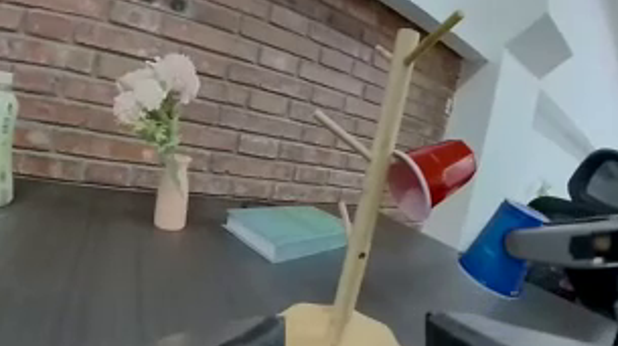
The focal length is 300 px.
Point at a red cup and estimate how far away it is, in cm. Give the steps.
Location: (426, 175)
Opposite edges: (411, 152), (448, 195)
Size in the image = √((448 − 411)² + (195 − 152)²) = 57 px
Actual size ≈ 5.4 cm
Depth = focal length × actual size / size in the image = 300 × 5.4 / 57 = 28.4 cm
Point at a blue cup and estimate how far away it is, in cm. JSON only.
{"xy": [485, 257], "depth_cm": 25.6}
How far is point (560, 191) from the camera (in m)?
2.41
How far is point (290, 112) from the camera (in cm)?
84.3
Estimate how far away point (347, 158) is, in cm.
99.2
